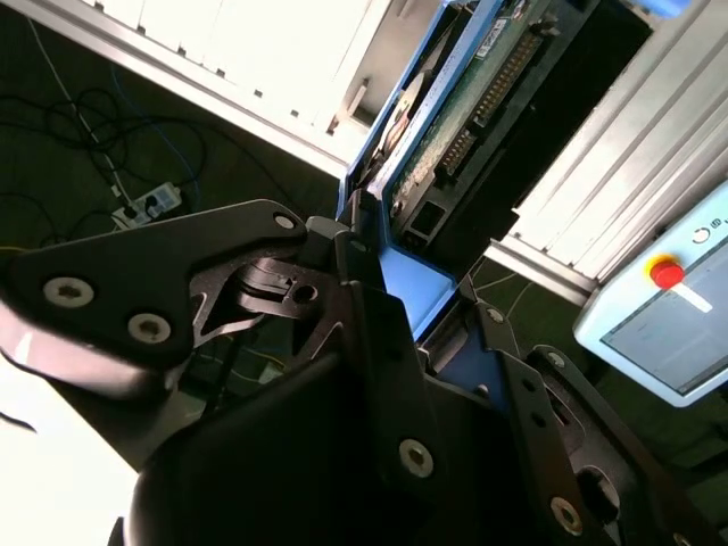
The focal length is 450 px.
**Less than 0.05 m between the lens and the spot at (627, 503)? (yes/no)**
No.

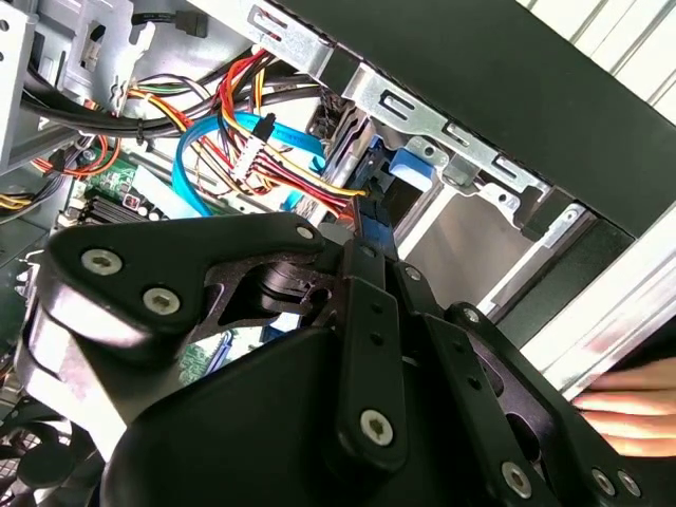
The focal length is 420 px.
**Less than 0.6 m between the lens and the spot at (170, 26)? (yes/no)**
Yes.

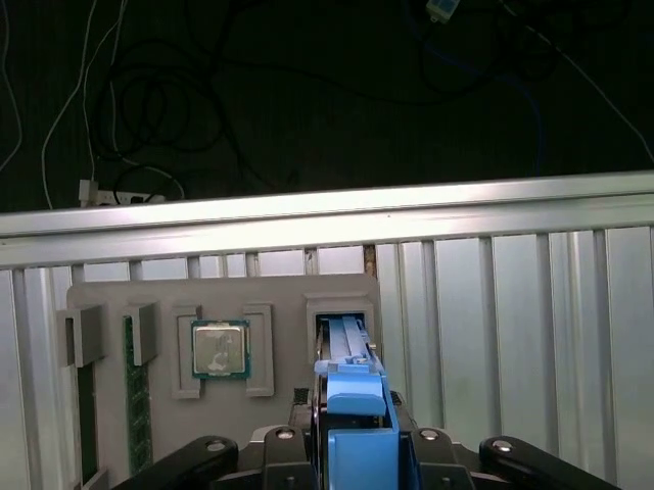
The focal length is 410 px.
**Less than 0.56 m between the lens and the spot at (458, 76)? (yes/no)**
No.

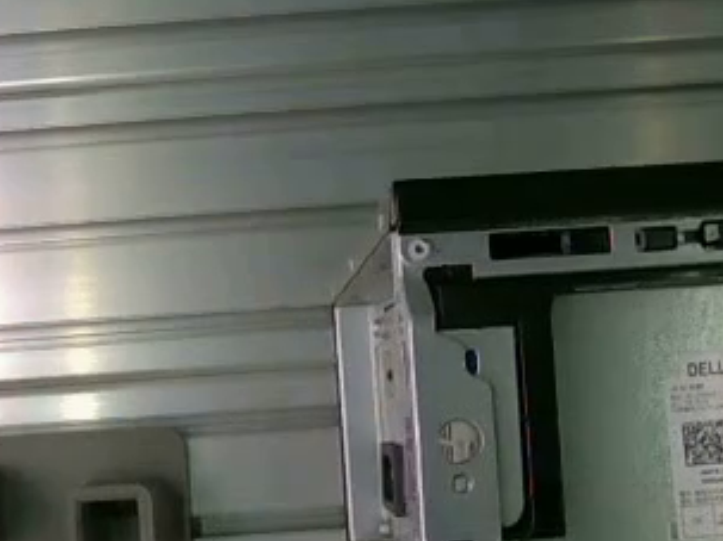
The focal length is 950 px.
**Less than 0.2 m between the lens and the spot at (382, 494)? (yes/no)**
No.

